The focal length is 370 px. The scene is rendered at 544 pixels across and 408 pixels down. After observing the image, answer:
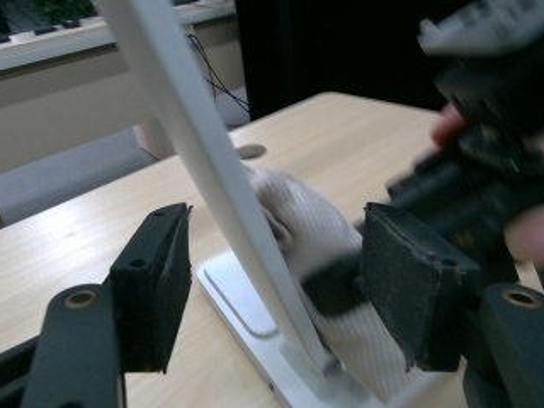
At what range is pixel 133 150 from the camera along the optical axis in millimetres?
2243

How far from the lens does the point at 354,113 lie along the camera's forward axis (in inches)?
23.52

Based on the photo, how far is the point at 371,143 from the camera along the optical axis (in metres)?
0.500

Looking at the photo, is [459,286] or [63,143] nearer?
[459,286]

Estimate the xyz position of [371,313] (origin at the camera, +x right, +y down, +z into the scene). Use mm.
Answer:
(46, 51, 174)

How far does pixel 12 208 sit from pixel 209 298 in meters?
1.990

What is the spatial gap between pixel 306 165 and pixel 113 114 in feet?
4.365

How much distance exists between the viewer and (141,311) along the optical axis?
70 millimetres

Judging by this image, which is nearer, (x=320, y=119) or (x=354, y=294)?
(x=354, y=294)

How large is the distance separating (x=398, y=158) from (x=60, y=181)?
2051 mm

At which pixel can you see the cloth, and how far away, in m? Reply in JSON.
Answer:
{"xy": [320, 237], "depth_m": 0.163}

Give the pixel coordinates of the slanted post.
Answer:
[218, 179]

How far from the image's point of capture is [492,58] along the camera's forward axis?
5.52 inches

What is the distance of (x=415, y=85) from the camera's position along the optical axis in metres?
1.295

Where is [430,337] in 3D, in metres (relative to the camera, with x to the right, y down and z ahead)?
(0.031, 0.026, 0.074)

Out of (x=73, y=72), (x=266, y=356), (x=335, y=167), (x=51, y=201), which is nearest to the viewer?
(x=266, y=356)

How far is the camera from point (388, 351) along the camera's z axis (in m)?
0.179

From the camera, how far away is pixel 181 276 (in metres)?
0.087

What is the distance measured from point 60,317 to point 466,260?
0.244 feet
